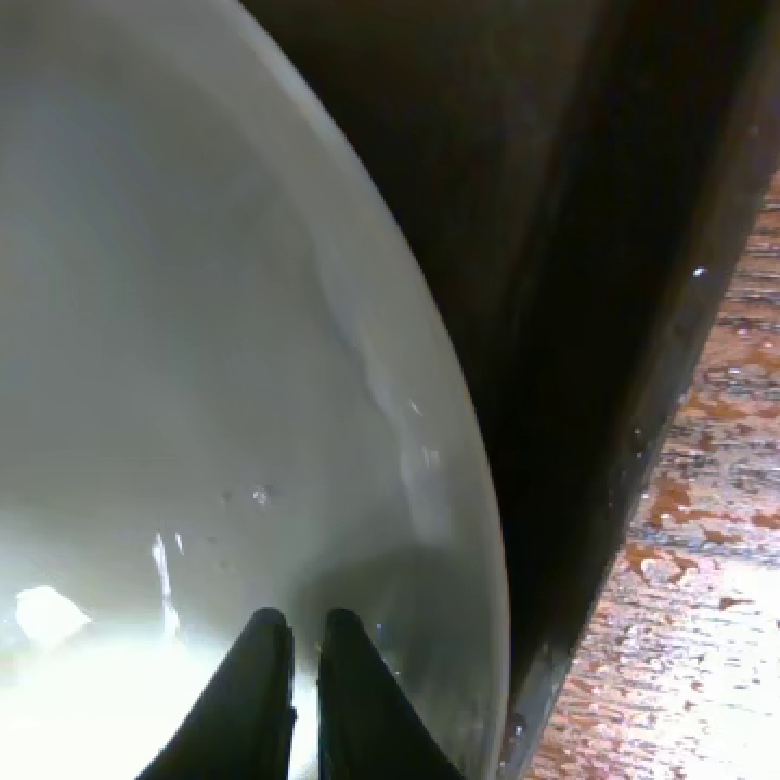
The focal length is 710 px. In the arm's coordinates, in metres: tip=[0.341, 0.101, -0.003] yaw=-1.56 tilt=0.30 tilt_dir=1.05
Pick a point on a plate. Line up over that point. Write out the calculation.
Plate: at (161, 451)
Spot straight below the gripper: (314, 611)
Offset right in the picture ≈ -0.023 m
Offset up in the picture ≈ 0.022 m
Picture right, in the arm's axes = (cos(yaw), sin(yaw)) = (cos(-1.56), sin(-1.56)) = (0.011, -1.000)
Picture up, in the arm's axes = (-sin(yaw), cos(yaw)) = (1.000, 0.011)
Move = offset right × picture right + offset up × picture up = -0.023 × (0.011, -1.000) + 0.022 × (1.000, 0.011) = (0.022, 0.023) m
New position = tip + move = (0.341, 0.101) + (0.022, 0.023) = (0.363, 0.124) m
Distance to move = √(0.022² + 0.023²) = 0.032 m
Lined up before the move (within 0.02 m)? 0.032 ≥ 0.02, so no
